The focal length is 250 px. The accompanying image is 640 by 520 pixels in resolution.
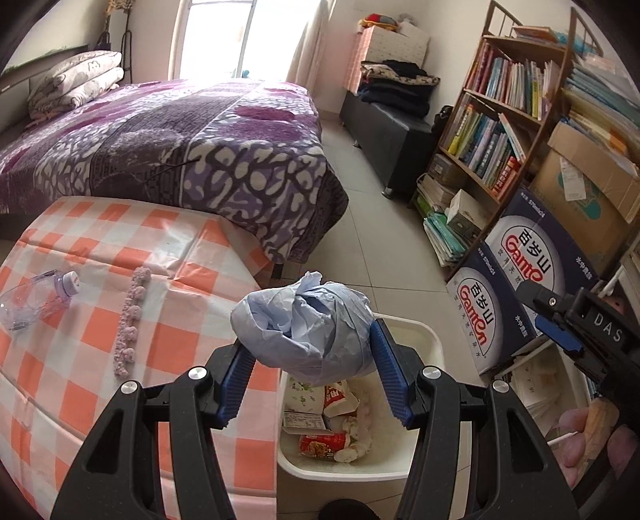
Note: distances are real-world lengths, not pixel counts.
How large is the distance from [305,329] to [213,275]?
273 millimetres

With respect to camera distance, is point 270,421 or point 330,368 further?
point 270,421

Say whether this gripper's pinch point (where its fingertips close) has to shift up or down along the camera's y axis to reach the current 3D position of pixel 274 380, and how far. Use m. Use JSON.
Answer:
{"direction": "down", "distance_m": 0.092}

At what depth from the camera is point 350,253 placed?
83.8 cm

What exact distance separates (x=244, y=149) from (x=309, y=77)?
1.982m

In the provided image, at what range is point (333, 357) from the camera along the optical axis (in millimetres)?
101

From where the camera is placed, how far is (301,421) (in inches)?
15.97

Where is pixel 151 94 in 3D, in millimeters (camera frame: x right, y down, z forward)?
(-820, -853, 797)

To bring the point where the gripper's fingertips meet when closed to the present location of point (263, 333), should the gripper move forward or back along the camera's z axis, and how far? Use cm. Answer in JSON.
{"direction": "back", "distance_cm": 4.1}

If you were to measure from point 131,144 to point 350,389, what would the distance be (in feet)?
2.355

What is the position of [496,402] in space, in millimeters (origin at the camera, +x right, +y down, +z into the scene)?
(55, 42, 51)

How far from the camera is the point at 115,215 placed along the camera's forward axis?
1.126 feet

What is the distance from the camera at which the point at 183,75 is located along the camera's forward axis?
5.501 feet

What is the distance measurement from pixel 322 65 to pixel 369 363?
2483 millimetres

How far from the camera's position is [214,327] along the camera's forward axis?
0.272 meters

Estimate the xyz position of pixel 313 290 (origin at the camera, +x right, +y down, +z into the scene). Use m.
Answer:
(-0.001, 0.012, 0.121)

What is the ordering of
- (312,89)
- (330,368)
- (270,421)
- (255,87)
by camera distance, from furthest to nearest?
(312,89)
(255,87)
(270,421)
(330,368)

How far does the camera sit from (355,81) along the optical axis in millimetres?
1525

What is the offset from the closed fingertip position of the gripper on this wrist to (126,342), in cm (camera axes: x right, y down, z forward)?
(-21.8, 5.5, 8.3)

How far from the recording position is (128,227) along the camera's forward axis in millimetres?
332

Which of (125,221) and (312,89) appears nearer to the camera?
(125,221)

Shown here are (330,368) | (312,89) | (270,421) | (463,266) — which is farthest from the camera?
(312,89)

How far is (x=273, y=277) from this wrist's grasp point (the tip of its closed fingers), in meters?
0.551

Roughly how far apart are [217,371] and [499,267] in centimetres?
78.0

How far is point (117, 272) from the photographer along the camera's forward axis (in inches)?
10.60

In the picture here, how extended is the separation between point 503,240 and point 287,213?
637 mm

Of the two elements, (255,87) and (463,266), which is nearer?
(463,266)
